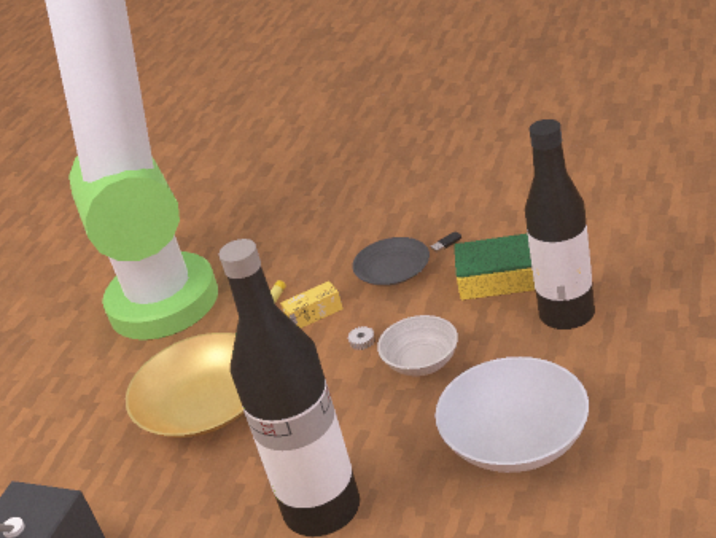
| 3D distance between the point at <86, 530> and the point at <551, 40> (inches) | 42.6 |
| 3D distance between the bottle at <557, 234> and the box at <312, 304> (inches) | 12.0 |
| the bowl at <186, 389> distance to camera (inches) | 47.2 |
